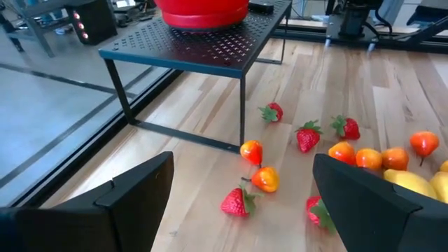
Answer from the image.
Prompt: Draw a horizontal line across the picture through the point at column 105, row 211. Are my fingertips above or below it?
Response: above

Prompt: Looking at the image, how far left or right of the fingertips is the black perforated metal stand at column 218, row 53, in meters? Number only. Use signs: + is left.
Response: 0.020

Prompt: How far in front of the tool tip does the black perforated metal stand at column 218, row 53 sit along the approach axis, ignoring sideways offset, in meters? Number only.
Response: 0.210

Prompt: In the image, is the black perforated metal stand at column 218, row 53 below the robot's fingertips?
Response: no

